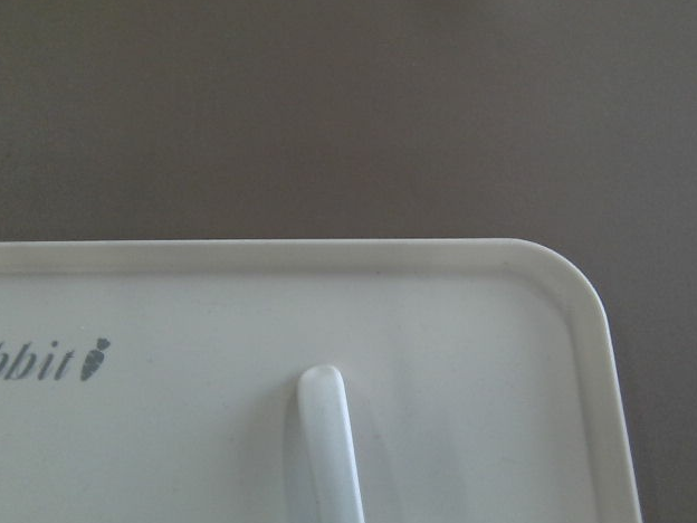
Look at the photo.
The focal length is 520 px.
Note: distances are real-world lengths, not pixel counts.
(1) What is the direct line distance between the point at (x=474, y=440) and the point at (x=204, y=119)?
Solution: 7.2 inches
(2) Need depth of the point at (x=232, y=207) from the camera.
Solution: 8.9 inches
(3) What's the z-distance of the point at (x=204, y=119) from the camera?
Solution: 9.6 inches
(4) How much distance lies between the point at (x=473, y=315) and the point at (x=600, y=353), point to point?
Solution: 1.9 inches
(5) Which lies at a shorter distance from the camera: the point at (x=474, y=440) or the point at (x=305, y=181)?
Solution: the point at (x=474, y=440)
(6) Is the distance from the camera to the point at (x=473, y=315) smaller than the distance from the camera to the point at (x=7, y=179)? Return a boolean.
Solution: true
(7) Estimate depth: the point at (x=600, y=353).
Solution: 7.5 inches
